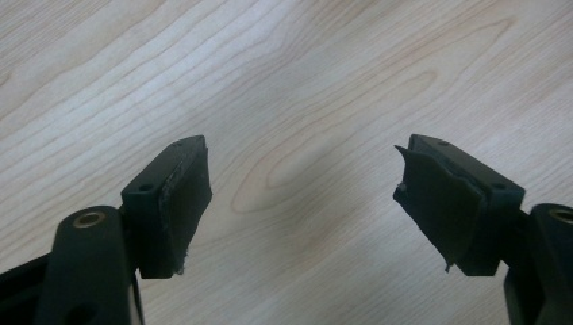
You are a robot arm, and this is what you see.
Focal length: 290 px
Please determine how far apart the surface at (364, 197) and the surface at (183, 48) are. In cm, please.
About 12.3 centimeters.
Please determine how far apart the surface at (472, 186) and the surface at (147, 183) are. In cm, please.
About 8.3 centimeters.
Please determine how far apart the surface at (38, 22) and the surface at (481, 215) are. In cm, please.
About 22.0 centimeters.
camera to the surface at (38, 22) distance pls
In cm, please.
About 15.8 centimeters.
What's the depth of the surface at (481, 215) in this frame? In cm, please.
About 7.2 centimeters.
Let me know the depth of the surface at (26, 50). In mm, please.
About 157 millimeters.
